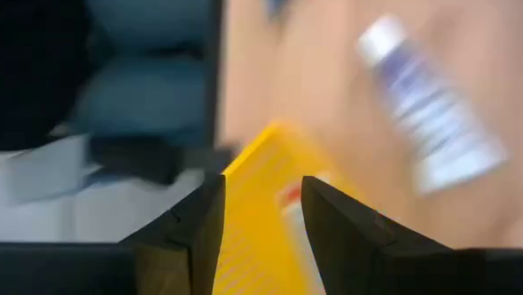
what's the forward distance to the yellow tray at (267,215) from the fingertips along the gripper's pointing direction 6.2 centimeters ahead.
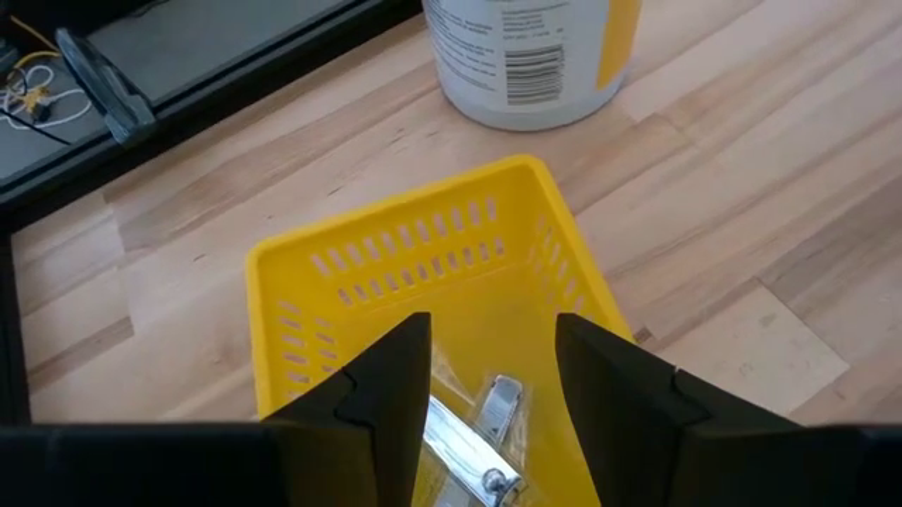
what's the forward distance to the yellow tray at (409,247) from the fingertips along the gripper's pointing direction 7.6 centimeters ahead.
